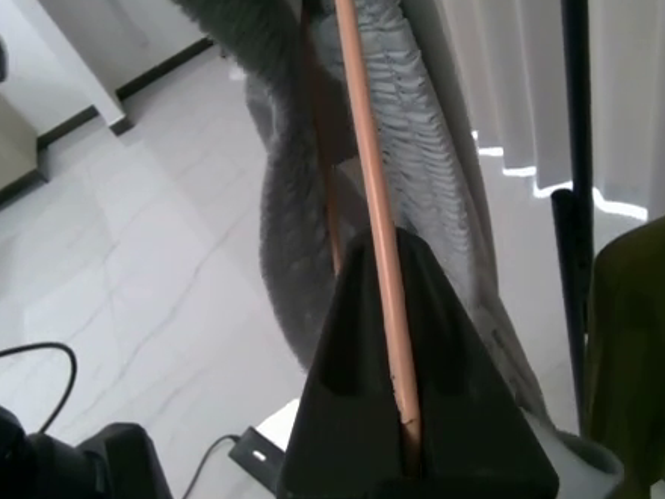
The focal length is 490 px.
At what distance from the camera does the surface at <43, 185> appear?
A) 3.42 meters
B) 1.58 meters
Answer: A)
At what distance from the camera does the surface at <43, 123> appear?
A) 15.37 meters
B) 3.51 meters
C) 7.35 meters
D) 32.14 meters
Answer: B)
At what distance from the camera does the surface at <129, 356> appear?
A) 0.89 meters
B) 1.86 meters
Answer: B)
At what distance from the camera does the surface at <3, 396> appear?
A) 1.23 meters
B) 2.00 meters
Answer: B)
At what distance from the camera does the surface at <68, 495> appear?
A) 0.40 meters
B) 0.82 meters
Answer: A)
